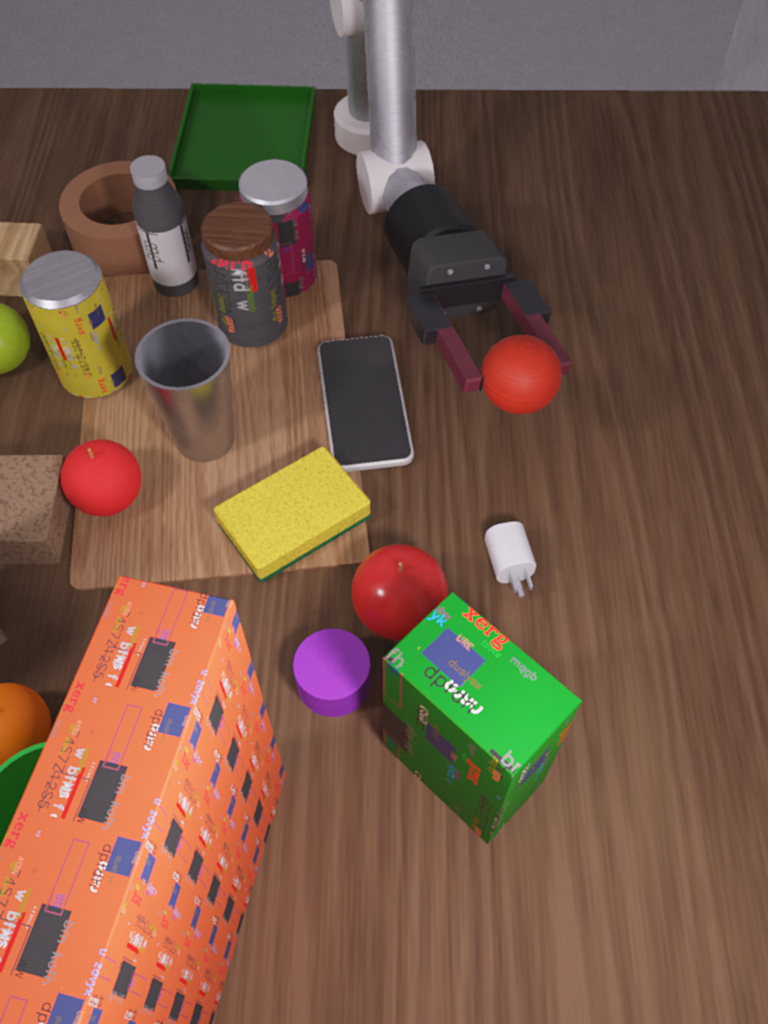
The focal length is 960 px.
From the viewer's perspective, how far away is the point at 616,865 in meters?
0.65

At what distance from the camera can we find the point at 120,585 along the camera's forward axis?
1.495ft

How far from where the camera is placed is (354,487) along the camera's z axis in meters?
0.79

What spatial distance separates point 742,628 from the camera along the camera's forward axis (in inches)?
29.44

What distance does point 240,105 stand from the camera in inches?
43.13

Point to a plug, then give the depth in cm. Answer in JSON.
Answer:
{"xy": [510, 554], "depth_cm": 74.9}

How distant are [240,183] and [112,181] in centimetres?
19.8

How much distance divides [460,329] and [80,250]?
383mm

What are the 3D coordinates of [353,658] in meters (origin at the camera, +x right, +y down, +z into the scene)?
(-0.022, 0.107, 0.698)

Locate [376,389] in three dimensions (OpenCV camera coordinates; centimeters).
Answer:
(-0.7, -11.0, 86.2)

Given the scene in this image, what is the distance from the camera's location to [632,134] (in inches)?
42.17

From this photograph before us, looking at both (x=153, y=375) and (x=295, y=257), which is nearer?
(x=153, y=375)

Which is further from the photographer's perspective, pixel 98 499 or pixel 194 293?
pixel 194 293

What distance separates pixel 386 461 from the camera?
0.82 metres

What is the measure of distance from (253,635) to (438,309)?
12.08 inches

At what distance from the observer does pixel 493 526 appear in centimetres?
76.4

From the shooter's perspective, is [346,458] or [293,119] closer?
[346,458]

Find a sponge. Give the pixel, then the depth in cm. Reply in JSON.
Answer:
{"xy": [292, 513], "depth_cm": 77.1}

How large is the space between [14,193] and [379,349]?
454mm
